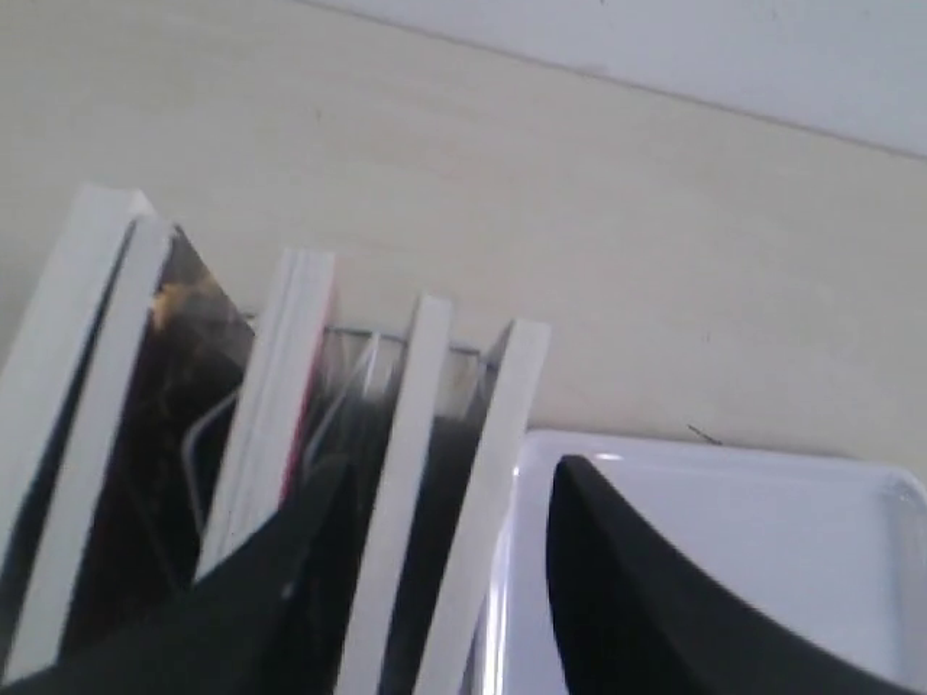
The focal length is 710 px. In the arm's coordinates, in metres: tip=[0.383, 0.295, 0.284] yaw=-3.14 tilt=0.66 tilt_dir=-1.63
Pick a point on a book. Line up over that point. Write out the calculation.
Book: pixel (118, 553)
Spot straight below the gripper: (436, 522)
Error right in the image ≈ -0.089 m
Error up in the image ≈ -0.010 m
Image right, in the arm's axes = (cos(yaw), sin(yaw)) = (cos(-3.14), sin(-3.14)) = (-1.000, -0.002)
Image up, in the arm's axes = (-sin(yaw), cos(yaw)) = (0.002, -1.000)
Move = error right × image right + error up × image up = -0.089 × (-1.000, -0.002) + (-0.010) × (0.002, -1.000) = (0.089, 0.010) m
Target = tip + move = (0.383, 0.295) + (0.089, 0.010) = (0.472, 0.305) m
Distance to move = √(0.089² + 0.010²) = 0.090 m
Lined up already (within 0.02 m)? 0.090 ≥ 0.02, so no
